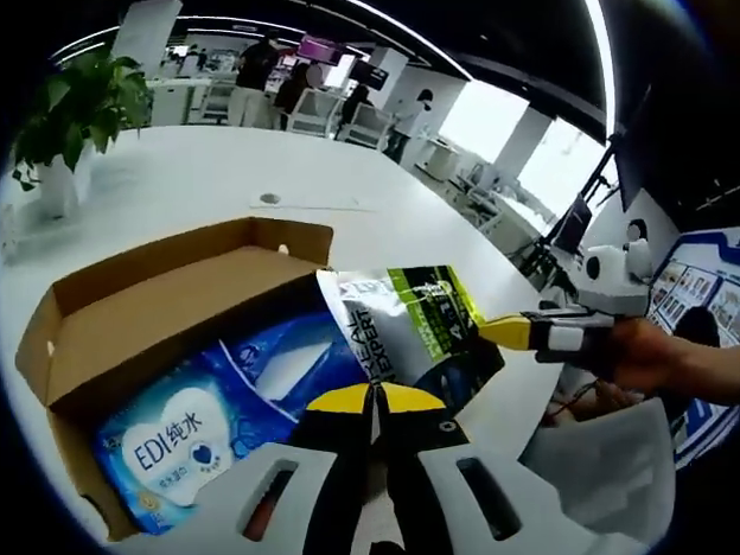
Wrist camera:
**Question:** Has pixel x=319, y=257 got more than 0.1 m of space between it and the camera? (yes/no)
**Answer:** yes

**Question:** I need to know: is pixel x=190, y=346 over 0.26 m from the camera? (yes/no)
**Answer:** no

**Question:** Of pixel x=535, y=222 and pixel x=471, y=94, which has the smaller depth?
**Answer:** pixel x=535, y=222

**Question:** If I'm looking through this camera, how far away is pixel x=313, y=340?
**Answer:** 0.201 m

